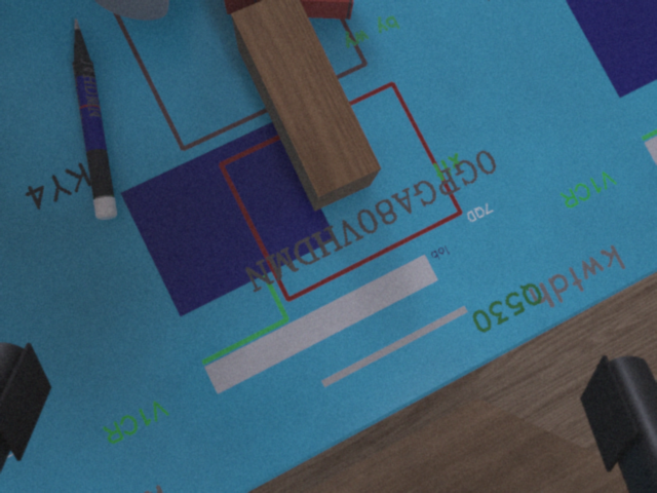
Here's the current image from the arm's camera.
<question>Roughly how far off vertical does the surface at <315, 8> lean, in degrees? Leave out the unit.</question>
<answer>0</answer>
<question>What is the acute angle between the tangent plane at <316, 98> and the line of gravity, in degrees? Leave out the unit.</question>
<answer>90</answer>
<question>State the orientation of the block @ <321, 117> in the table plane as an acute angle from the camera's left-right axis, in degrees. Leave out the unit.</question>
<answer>65</answer>
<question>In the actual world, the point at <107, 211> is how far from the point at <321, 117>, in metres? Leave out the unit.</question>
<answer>0.097</answer>
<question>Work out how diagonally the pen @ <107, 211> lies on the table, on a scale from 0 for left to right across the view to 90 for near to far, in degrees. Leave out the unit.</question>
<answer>79</answer>
